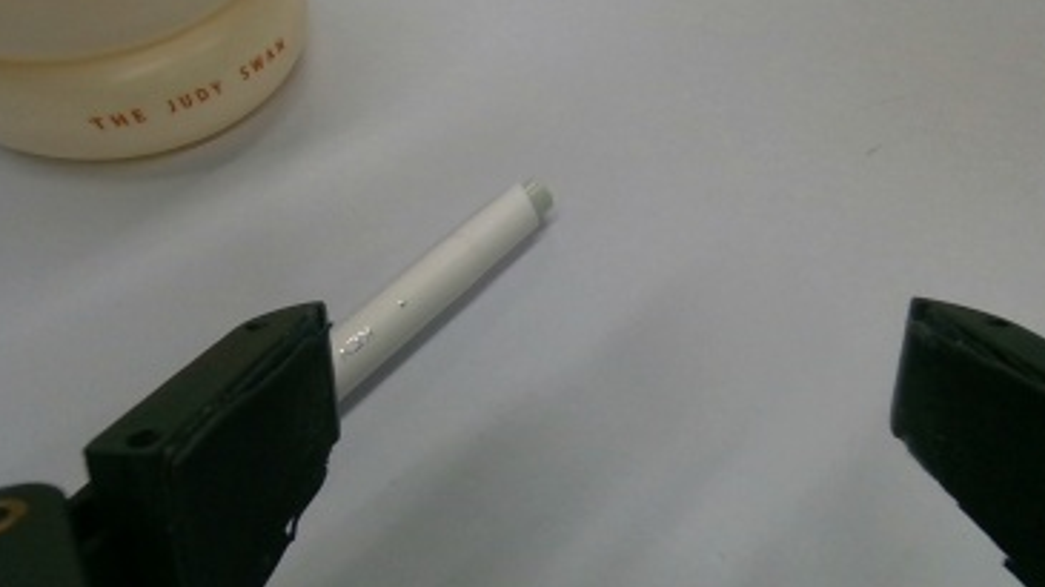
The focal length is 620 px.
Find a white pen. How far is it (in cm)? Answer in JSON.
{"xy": [436, 282], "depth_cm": 15.0}
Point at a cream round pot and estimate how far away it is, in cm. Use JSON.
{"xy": [121, 44], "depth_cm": 14.3}
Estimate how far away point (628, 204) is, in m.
0.180
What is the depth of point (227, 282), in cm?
15.6
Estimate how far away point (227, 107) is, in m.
0.167
